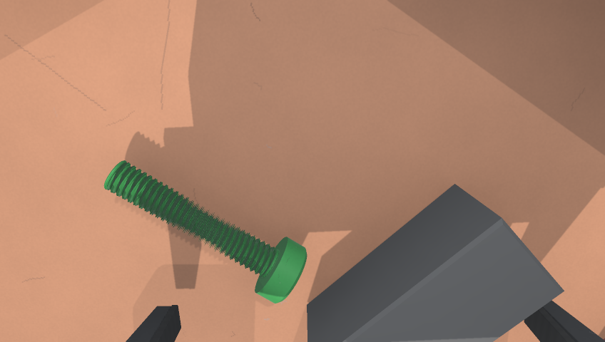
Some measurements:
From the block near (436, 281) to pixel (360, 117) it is 50 mm.
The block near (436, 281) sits 93 mm from the camera.
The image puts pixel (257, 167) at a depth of 116 mm.
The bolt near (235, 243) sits 110 mm from the camera.
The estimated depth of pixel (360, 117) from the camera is 112 mm.
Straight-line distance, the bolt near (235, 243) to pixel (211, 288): 28 mm.
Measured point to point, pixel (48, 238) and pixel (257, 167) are 73 mm apart.
